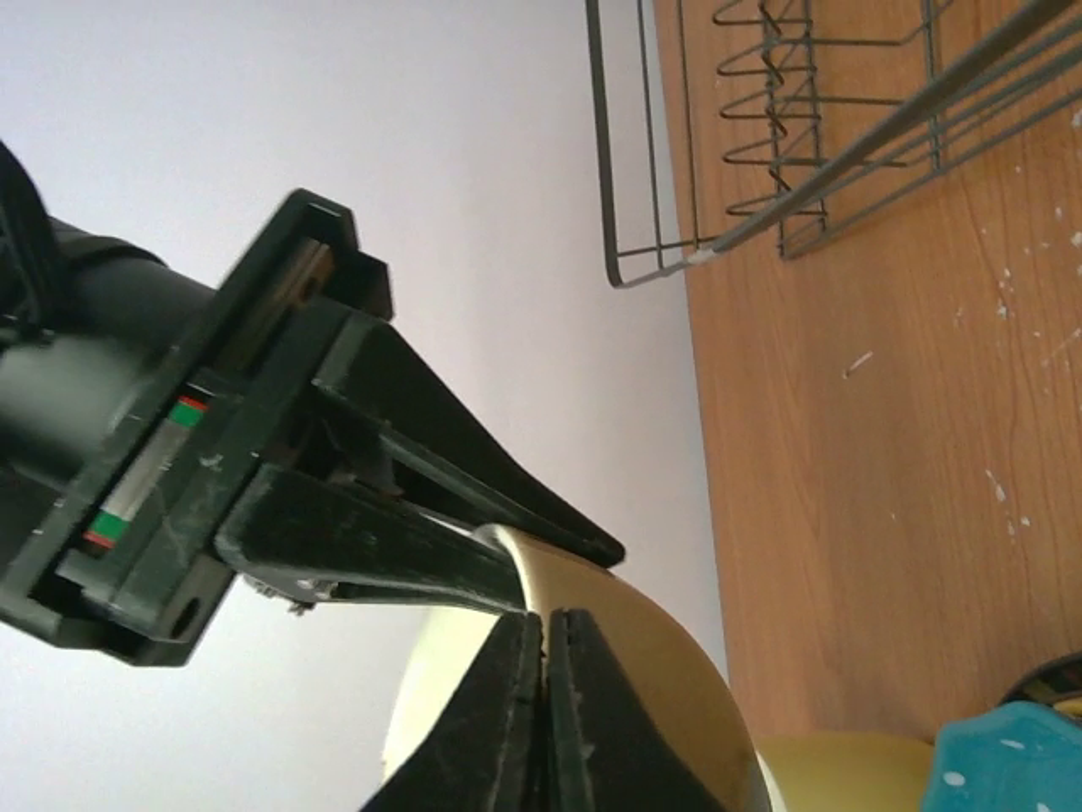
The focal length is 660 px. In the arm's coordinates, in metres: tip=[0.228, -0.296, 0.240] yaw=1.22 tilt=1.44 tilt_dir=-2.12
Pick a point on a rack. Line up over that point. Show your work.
Rack: at (817, 181)
Spot straight below the gripper: right of the picture
Error right in the picture ≈ -0.148 m
Error up in the picture ≈ 0.078 m
Picture right, in the arm's axes = (cos(yaw), sin(yaw)) = (cos(1.22), sin(1.22)) = (0.344, 0.939)
Picture up, in the arm's axes = (-sin(yaw), cos(yaw)) = (-0.939, 0.344)
Move = error right · picture right + error up · picture up = -0.148 · (0.344, 0.939) + 0.078 · (-0.939, 0.344) = (-0.124, -0.112) m
New position = tip + move = (0.228, -0.296) + (-0.124, -0.112) = (0.104, -0.408) m
Distance to move = √((-0.124)² + (-0.112)²) = 0.167 m
Lined up before the move (within 0.02 m)? 0.167 ≥ 0.02, so no
